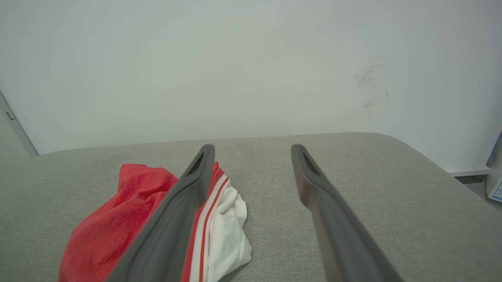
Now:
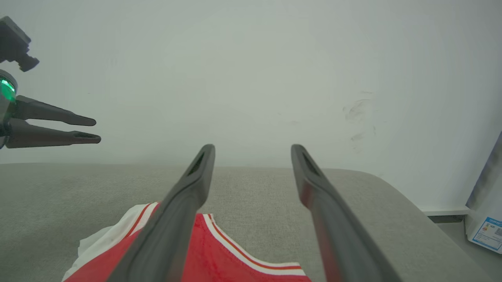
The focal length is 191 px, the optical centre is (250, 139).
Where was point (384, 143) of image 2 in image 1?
[398, 107]
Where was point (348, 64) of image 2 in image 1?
[357, 31]
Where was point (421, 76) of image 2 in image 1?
[432, 36]
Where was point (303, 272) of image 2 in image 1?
hidden
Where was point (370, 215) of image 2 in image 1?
[380, 163]
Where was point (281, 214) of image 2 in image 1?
hidden
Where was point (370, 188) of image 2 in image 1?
[381, 143]
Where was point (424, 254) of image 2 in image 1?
[429, 188]
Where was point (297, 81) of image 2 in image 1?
[308, 53]
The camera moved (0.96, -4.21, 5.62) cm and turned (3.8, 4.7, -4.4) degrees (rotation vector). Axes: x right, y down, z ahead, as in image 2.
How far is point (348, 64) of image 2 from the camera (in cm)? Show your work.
Same point in image 1: (357, 31)
Lens distortion: small
Corrected for the turn = (357, 31) rotated by (-3.8, -4.7, 4.4) degrees = (341, 58)
Parallax in x = 341 - 348 = -7 px, too small to triangulate
Depth ≈ 53.8 cm
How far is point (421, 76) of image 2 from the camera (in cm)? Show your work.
Same point in image 1: (432, 36)
Lens distortion: too large to triangulate
Depth ≈ 54.3 cm
